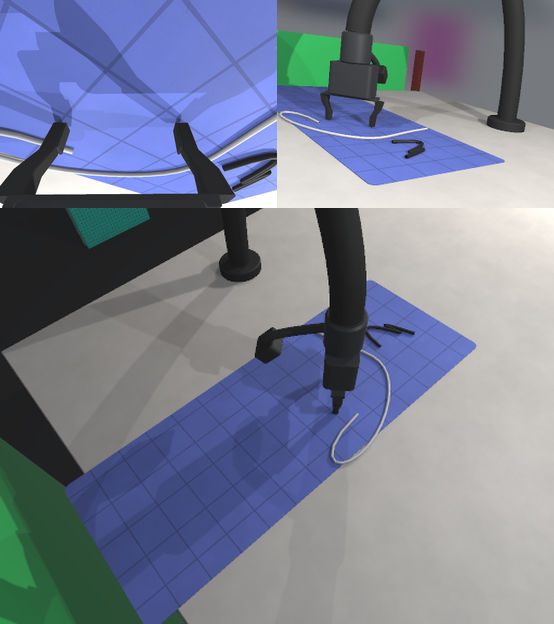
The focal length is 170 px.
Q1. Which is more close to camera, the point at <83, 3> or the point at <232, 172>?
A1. Of the two, the point at <83, 3> and the point at <232, 172>, the one nearest the camera is the point at <83, 3>.

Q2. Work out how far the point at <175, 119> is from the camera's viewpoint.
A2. From where the picture was taken, the point at <175, 119> is about 12.6 cm away.

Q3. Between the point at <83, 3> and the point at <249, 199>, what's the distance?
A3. The Euclidean distance from the point at <83, 3> to the point at <249, 199> measures 34.1 cm.

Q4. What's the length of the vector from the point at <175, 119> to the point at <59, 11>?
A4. distance from the point at <175, 119> to the point at <59, 11> is roughly 9.5 cm

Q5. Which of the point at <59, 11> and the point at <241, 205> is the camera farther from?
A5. Given the point at <59, 11> and the point at <241, 205>, the farther one from the lens is the point at <241, 205>.

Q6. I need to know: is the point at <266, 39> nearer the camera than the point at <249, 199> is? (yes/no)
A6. yes

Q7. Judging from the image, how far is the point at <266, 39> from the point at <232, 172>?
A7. The direct distance between the point at <266, 39> and the point at <232, 172> works out to 16.0 cm.

